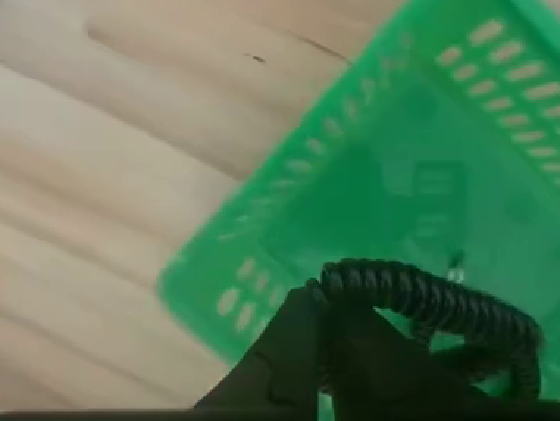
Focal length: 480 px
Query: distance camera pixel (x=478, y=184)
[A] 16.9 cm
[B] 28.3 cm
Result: [A] 16.9 cm
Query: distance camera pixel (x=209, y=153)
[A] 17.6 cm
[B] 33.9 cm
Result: [A] 17.6 cm
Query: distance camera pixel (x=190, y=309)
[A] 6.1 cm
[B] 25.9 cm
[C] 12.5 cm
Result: [C] 12.5 cm
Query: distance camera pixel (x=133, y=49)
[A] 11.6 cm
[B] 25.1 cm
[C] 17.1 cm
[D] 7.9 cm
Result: [C] 17.1 cm
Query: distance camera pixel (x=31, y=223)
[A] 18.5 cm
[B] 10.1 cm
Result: [A] 18.5 cm
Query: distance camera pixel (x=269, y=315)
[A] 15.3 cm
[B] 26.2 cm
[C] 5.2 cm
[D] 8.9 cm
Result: [A] 15.3 cm
